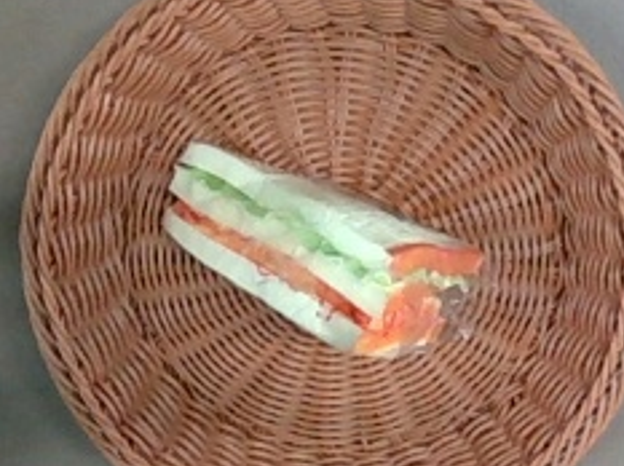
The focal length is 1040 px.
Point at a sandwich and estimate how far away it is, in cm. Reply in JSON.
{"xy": [322, 247], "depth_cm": 42.9}
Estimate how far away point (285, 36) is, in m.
0.496
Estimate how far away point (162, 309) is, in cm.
53.4
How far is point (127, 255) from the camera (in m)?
0.527
